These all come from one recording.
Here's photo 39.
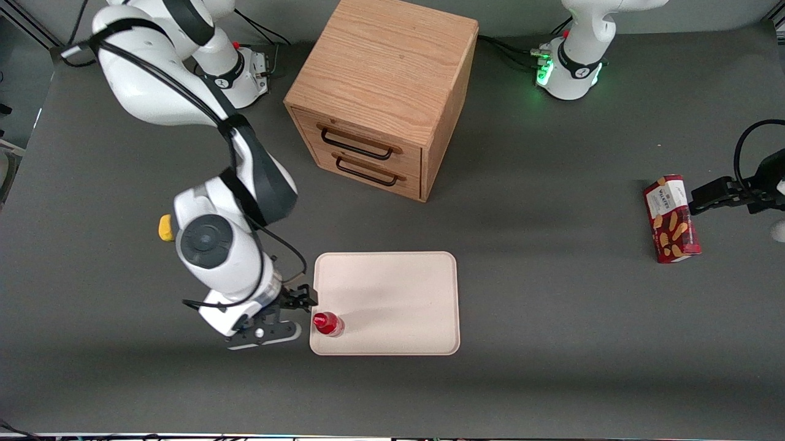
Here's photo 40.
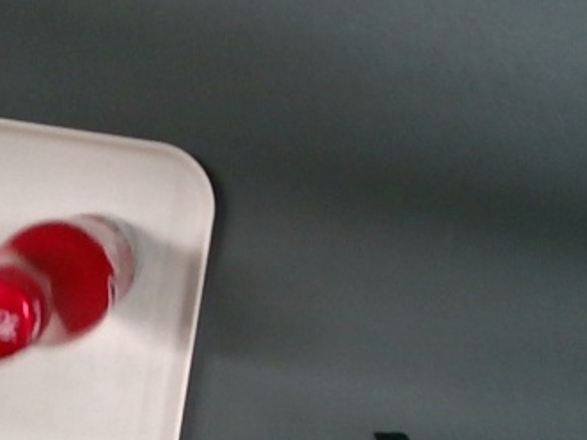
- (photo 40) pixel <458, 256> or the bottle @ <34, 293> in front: the bottle @ <34, 293>
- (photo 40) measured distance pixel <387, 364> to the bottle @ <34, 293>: 23.5 centimetres
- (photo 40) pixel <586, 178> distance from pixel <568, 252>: 4.3 centimetres
